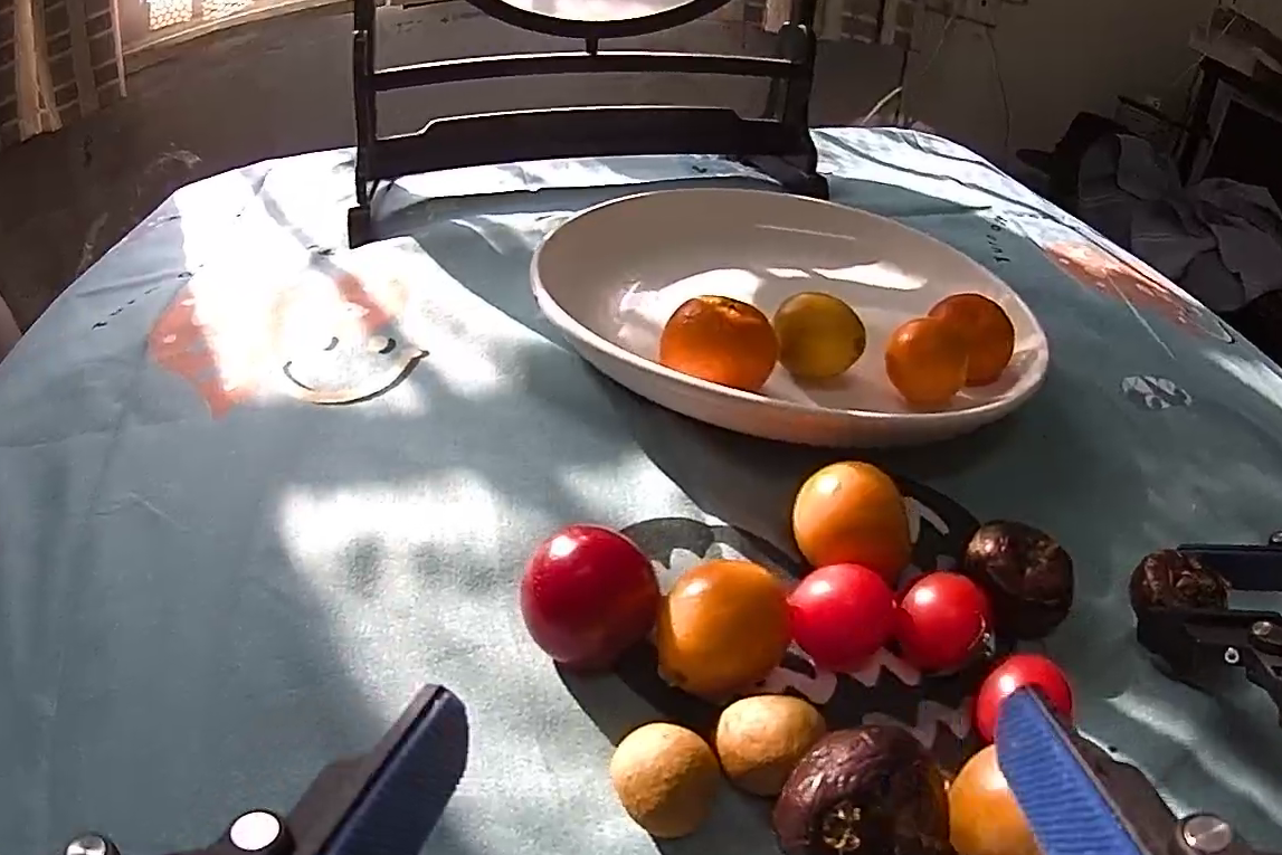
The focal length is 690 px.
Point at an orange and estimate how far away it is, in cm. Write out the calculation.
Position in the image: (720, 340)
Opposite edges: (667, 321), (777, 358)
Apparent size = sqrt((777 - 667)^2 + (358 - 321)^2) = 116 px
Physical size ≈ 4.5 cm
Distance from the camera = focal length * physical size / apparent size = 690 * 4.5 / 116 = 26.8 cm
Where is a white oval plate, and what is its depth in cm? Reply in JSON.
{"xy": [615, 269], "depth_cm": 35.0}
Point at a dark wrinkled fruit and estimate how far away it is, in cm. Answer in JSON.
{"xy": [863, 809], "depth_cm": 13.5}
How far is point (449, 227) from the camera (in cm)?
38.8
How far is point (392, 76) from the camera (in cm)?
38.1
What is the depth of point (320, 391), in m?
0.263
